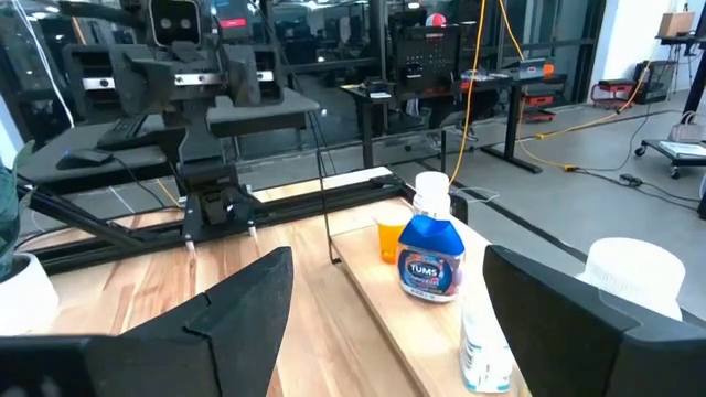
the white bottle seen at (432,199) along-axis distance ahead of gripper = 0.346 meters
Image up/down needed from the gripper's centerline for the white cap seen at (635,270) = down
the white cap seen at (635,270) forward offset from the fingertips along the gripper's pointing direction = 0.102 meters
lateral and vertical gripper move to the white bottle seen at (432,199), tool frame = right: 0.084 meters, down: 0.110 meters
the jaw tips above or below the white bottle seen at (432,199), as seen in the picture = below
